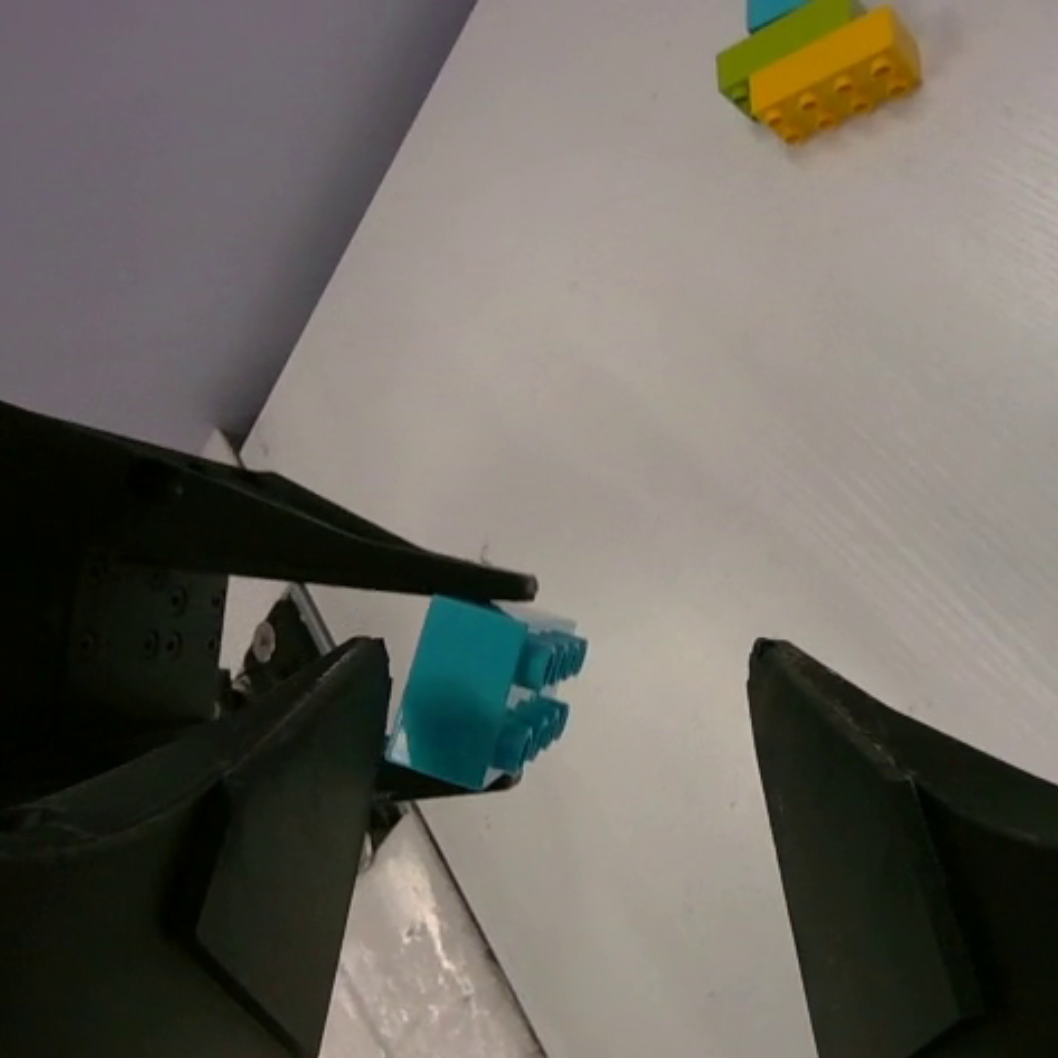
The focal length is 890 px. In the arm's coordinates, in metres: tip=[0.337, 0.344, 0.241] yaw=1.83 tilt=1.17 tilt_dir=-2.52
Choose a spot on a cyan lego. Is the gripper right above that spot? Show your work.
Cyan lego: pixel (479, 714)
Where the gripper would land: (984, 676)
Gap right in the picture ≈ -0.021 m
Gap up in the picture ≈ -0.010 m
Picture right, in the arm's axes = (cos(yaw), sin(yaw)) = (cos(1.83), sin(1.83)) = (-0.256, 0.967)
Picture up, in the arm's axes = (-sin(yaw), cos(yaw)) = (-0.967, -0.256)
Move = gap right × picture right + gap up × picture up = -0.021 × (-0.256, 0.967) + (-0.010) × (-0.967, -0.256) = (0.015, -0.018) m
Target = tip + move = (0.337, 0.344) + (0.015, -0.018) = (0.352, 0.326) m
Length of the move = √(0.015² + (-0.018)²) = 0.023 m
Lined up (within 0.02 m)? 0.023 ≥ 0.02, so no
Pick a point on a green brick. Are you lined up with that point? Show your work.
Green brick: pixel (768, 45)
Where the gripper would land: (984, 676)
Gap right in the picture ≈ -0.054 m
Gap up in the picture ≈ 0.272 m
Picture right, in the arm's axes = (cos(yaw), sin(yaw)) = (cos(1.83), sin(1.83)) = (-0.256, 0.967)
Picture up, in the arm's axes = (-sin(yaw), cos(yaw)) = (-0.967, -0.256)
Move = gap right × picture right + gap up × picture up = -0.054 × (-0.256, 0.967) + 0.272 × (-0.967, -0.256) = (-0.249, -0.122) m
Target = tip + move = (0.337, 0.344) + (-0.249, -0.122) = (0.088, 0.222) m
Length of the move = √((-0.249)² + (-0.122)²) = 0.277 m
Lined up (within 0.02 m)? 0.277 ≥ 0.02, so no
